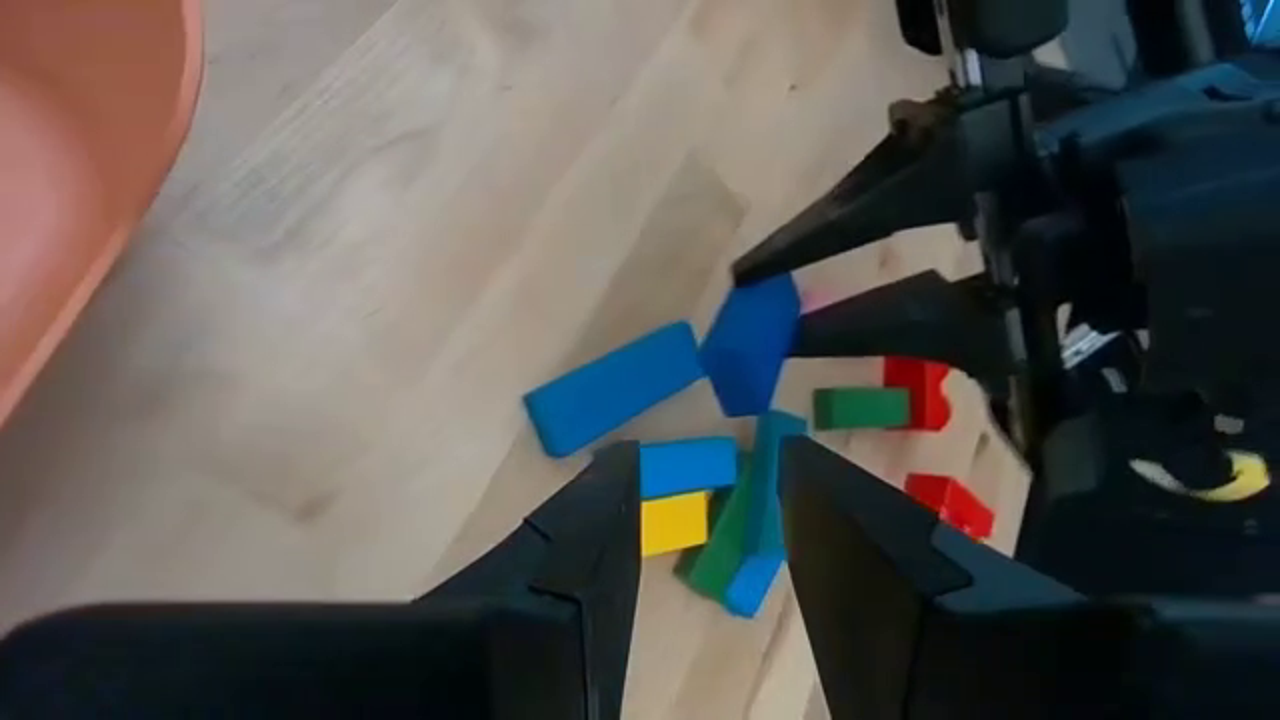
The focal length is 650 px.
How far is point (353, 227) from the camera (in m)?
0.24
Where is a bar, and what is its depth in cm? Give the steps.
Position in the image: (751, 343)
Opposite edges: (711, 329), (787, 354)
Size in pixels = √((787 − 711)² + (354 − 329)²) = 80 px
Real size ≈ 2.8 cm
Distance from the camera = focal length × real size / size in pixels = 650 × 2.8 / 80 = 22.7 cm
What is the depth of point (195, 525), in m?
0.20
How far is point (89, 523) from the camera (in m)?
0.19
